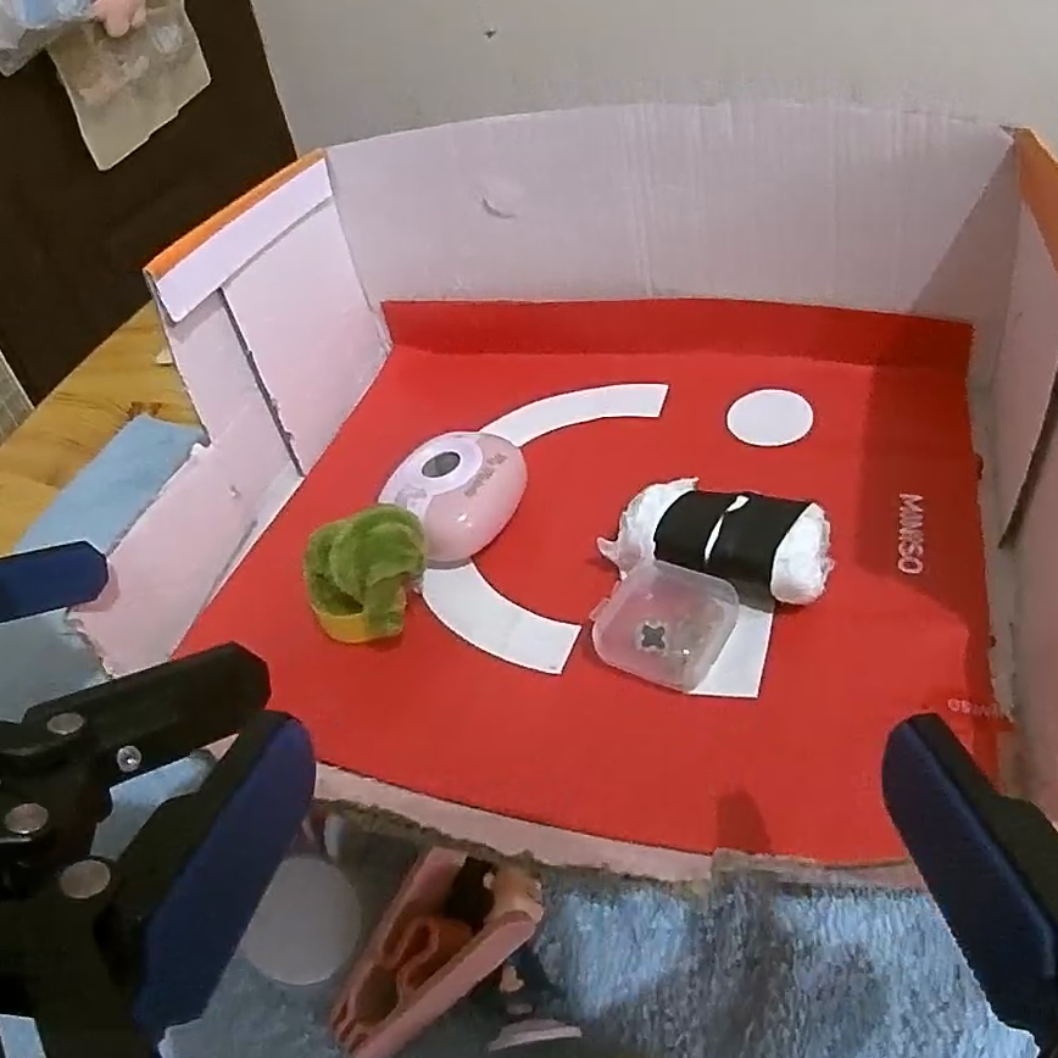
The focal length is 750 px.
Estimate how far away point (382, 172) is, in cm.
28.0
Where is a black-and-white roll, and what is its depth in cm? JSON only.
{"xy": [752, 540], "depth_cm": 20.3}
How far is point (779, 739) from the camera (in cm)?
17.7
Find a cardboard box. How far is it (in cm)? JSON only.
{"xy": [867, 210], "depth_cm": 23.7}
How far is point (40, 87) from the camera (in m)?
0.812
